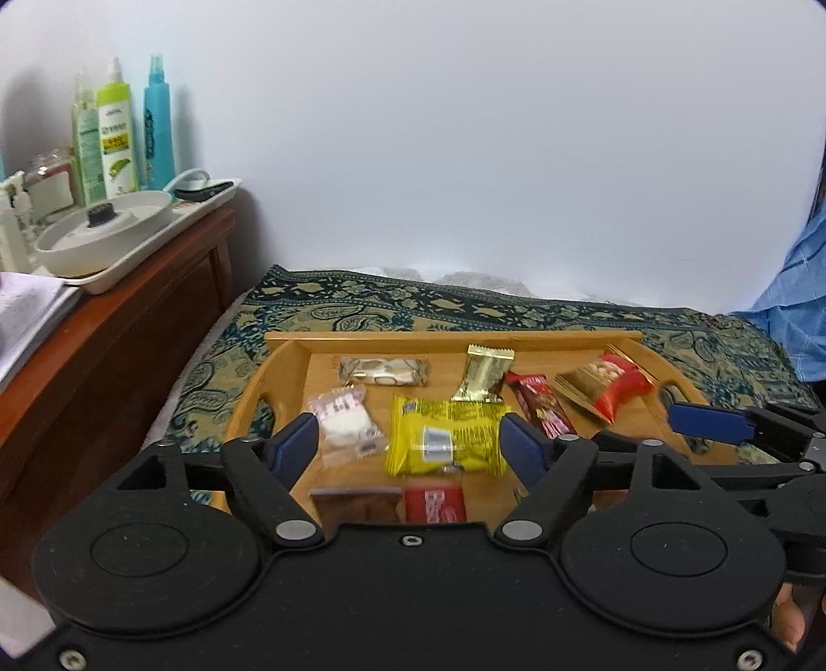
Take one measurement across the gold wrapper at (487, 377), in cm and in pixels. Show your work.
True span ≈ 3.3 cm
Edges: (464, 369), (502, 382)
Span in pixels = sqrt((502 - 464)^2 + (382 - 369)^2) = 40 px
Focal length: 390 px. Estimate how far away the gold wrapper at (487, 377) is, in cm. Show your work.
Distance = focal length * true span / span in pixels = 390 * 3.3 / 40 = 32.2 cm
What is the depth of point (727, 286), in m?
0.52
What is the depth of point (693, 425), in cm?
16.1
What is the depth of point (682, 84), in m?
0.36
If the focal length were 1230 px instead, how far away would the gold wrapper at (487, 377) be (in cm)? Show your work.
Distance = focal length * true span / span in pixels = 1230 * 3.3 / 40 = 101.5 cm
